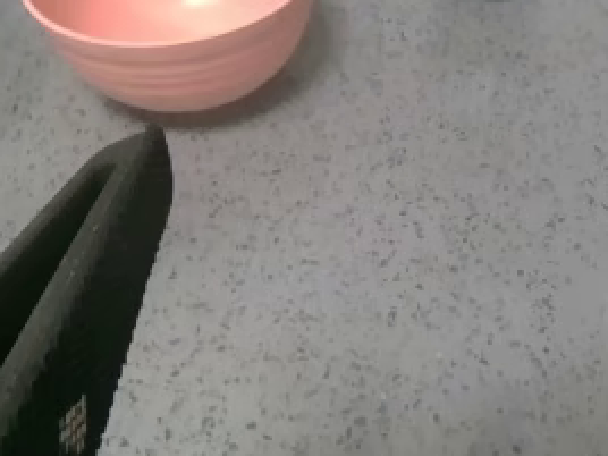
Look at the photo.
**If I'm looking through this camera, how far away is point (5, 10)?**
18.9 inches

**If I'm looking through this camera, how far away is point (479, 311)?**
12.1 inches

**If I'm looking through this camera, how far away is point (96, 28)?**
16.2 inches

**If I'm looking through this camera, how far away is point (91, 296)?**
3.7 inches

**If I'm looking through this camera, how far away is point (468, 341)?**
11.7 inches

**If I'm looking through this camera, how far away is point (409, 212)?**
13.6 inches

